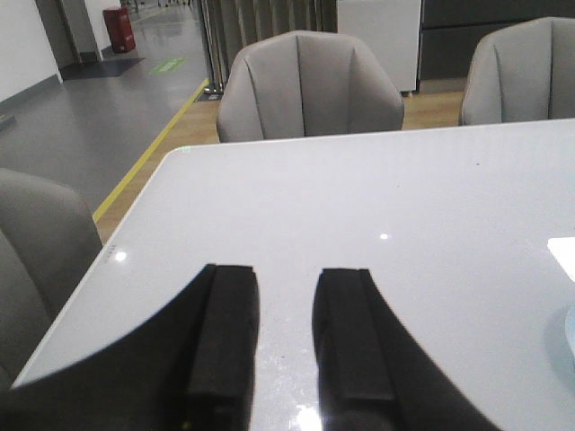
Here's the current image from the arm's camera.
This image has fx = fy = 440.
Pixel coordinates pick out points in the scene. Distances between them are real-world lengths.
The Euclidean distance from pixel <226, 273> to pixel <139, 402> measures 5 centimetres.
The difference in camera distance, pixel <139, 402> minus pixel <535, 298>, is -44 centimetres.
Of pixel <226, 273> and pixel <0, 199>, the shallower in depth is pixel <226, 273>.
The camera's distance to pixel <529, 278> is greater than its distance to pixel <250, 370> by 45 centimetres.
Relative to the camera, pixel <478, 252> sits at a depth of 58 centimetres.
